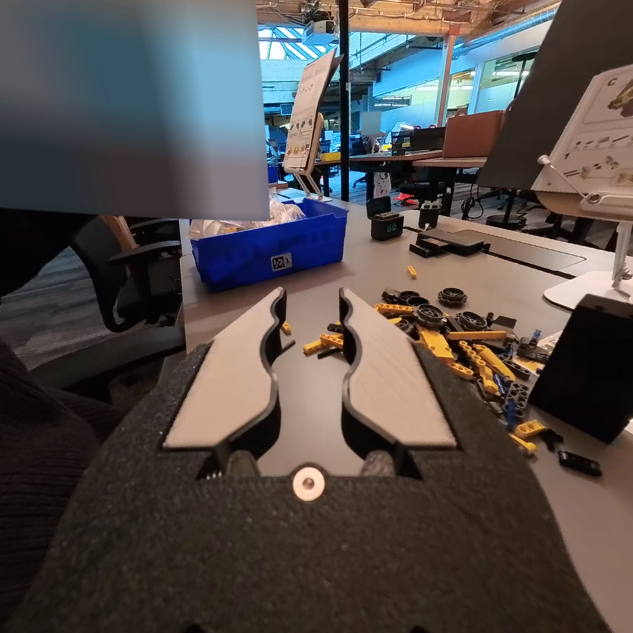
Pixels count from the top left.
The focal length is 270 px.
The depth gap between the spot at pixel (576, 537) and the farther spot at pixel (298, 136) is 109.3 cm.
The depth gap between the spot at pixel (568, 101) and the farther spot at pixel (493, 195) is 370.5 cm.
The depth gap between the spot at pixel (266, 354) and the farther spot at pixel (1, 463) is 9.0 cm.
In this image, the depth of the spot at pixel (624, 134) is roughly 28.0 cm.
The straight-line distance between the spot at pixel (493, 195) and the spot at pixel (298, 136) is 404.3 cm.
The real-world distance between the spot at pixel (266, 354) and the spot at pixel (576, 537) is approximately 22.6 cm.
